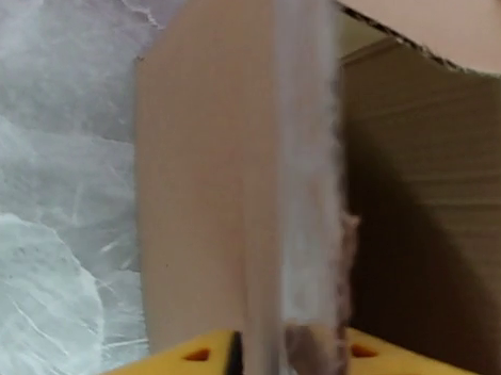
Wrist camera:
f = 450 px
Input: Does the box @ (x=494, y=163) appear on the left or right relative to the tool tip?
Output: Pretty sure it's right.
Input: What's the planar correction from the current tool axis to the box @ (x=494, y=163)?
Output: You'd move 3.8 inches right and 0.9 inches down.
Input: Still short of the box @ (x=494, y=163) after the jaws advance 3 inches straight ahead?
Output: Yes
